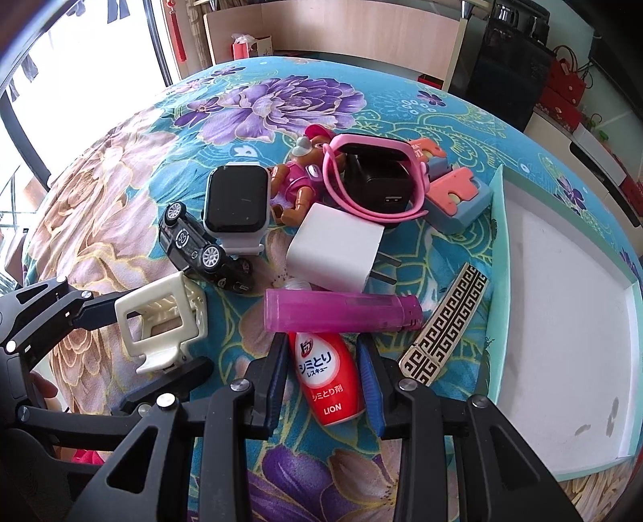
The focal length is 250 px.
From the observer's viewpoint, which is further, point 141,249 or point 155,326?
point 141,249

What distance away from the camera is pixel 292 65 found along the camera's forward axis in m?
0.32

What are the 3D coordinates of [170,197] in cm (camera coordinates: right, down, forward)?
(-12.2, -6.4, 16.7)

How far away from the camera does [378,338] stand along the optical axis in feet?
0.41

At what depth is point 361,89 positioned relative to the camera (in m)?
0.26

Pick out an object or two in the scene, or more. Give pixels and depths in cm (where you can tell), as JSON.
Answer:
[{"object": "pink lighter", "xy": [342, 317], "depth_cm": 10.7}, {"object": "white tray", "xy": [563, 321]}, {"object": "red bottle", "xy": [328, 375], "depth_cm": 9.8}]

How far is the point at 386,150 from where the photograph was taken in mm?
121

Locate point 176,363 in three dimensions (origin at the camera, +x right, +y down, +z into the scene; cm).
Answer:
(-7.2, 4.4, 10.3)

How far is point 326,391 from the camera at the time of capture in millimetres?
96

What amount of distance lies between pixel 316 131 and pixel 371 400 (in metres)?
0.17

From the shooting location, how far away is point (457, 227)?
5.85 inches

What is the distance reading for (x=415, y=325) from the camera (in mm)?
120

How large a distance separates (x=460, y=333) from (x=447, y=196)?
0.10 meters

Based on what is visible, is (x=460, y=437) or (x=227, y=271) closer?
(x=460, y=437)

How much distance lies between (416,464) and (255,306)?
0.11 meters

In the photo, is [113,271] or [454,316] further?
[113,271]

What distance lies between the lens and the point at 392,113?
0.23 metres

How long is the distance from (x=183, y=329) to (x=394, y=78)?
0.43 metres
